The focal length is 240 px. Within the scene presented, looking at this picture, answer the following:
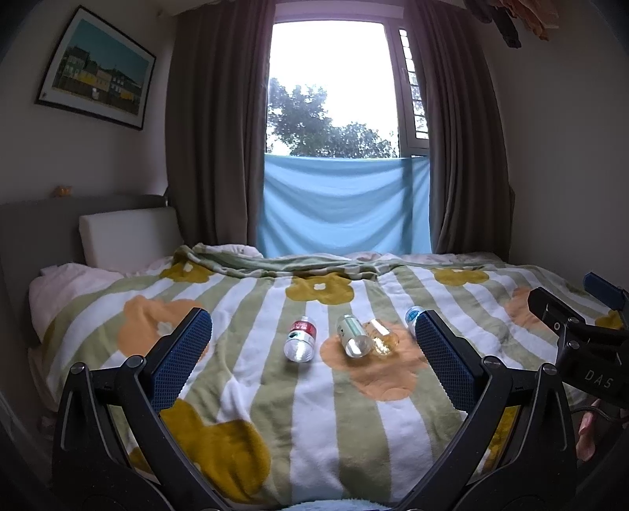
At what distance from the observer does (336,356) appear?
0.475 meters

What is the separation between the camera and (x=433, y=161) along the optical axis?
1.261 meters

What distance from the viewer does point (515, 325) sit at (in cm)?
47.7

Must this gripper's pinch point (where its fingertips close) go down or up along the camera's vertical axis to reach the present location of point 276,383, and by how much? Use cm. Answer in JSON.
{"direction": "down", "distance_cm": 22.2}

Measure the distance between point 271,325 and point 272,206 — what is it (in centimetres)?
94.2

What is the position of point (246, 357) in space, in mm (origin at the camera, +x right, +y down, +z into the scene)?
(-145, 244, 460)

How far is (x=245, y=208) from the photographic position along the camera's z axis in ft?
4.006

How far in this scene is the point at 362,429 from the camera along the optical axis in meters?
0.276

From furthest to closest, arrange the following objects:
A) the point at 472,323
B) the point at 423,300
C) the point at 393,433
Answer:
the point at 423,300 → the point at 472,323 → the point at 393,433

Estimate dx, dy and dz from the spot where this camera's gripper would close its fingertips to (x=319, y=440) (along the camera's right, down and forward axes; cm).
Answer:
(0.7, 24.8, 13.1)

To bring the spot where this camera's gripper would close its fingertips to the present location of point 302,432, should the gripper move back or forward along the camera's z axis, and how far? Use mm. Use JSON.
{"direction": "forward", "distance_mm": 147}

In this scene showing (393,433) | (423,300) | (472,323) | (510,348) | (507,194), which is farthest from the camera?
(507,194)

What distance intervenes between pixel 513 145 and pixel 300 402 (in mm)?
1764

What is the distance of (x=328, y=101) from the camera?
1330mm

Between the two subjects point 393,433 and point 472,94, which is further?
point 472,94

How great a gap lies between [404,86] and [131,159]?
1.682 metres

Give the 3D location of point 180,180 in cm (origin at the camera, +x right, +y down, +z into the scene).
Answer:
(-75.7, -35.3, 119.0)

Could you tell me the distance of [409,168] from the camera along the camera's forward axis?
1.398m

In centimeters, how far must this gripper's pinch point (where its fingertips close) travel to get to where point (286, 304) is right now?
61.3

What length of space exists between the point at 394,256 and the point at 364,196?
46.9 centimetres

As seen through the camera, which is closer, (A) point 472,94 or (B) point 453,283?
(B) point 453,283

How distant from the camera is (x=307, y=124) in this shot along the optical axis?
1.357m

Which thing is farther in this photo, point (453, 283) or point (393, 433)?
point (453, 283)

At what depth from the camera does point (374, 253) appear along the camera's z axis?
3.939ft

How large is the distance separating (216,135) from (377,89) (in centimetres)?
104.3

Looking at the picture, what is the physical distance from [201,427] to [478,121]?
1.850m

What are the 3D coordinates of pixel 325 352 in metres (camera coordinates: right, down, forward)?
(0.023, 0.239, 0.490)
